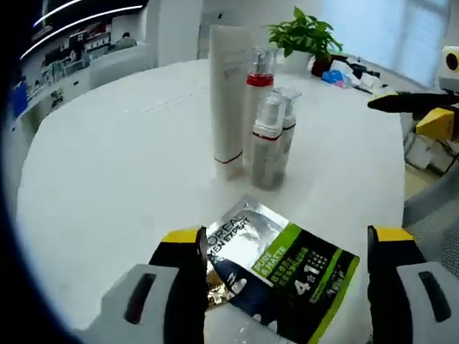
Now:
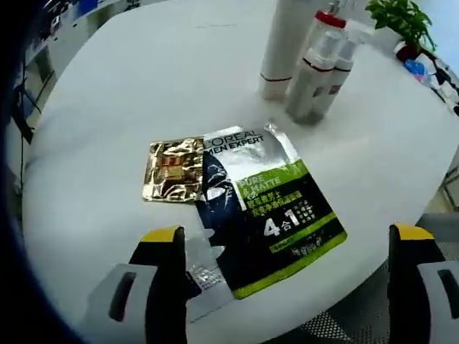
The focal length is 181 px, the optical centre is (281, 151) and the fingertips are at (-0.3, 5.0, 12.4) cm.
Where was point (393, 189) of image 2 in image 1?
[372, 200]
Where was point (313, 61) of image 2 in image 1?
[265, 133]
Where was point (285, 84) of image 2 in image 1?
[240, 159]
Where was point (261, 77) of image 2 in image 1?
[217, 161]
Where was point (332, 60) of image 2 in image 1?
[280, 124]
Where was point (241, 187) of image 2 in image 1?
[258, 270]
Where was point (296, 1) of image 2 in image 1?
[229, 76]
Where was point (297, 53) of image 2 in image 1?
[241, 125]
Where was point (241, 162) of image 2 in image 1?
[244, 249]
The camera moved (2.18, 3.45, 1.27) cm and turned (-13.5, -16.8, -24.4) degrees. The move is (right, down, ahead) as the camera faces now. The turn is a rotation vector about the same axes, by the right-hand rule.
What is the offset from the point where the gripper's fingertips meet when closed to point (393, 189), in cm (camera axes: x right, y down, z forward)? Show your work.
In image 1: (372, 200)
Lens distortion: too large to triangulate
Estimated depth ≈ 20.8 cm
Right of the camera ≈ 15.3 cm
Down from the camera ≈ 5.2 cm
Offset = (right, down, depth) - fingertips = (15.3, 5.2, 20.8) - (-0.3, 5.0, 12.4) = (15.6, 0.2, 8.4) cm
Would closing now pinch that exact spot? no
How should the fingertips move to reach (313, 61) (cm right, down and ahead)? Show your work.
In image 1: (265, 133)
Lens distortion: too large to triangulate
Estimated depth ≈ 15.9 cm
Right of the camera ≈ 3.1 cm
Down from the camera ≈ -8.8 cm
Offset = (right, down, depth) - fingertips = (3.1, -8.8, 15.9) - (-0.3, 5.0, 12.4) = (3.4, -13.8, 3.5) cm
Would closing now pinch that exact spot? no
